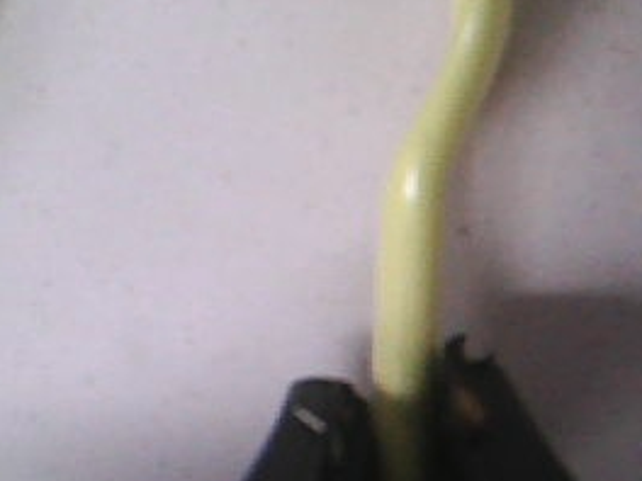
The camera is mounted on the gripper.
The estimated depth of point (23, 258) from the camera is 0.146 metres.
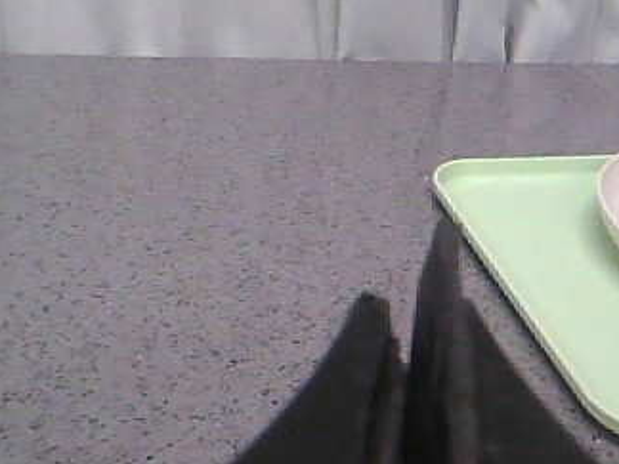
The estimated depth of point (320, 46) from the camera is 0.810 metres.
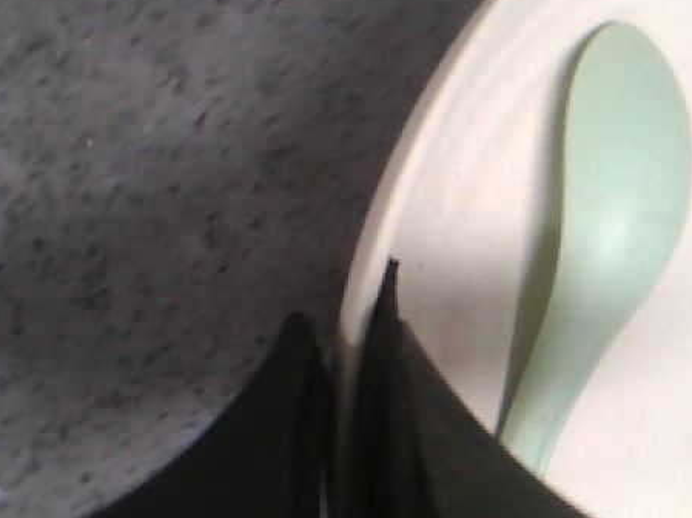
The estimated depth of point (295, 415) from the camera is 0.090 metres.
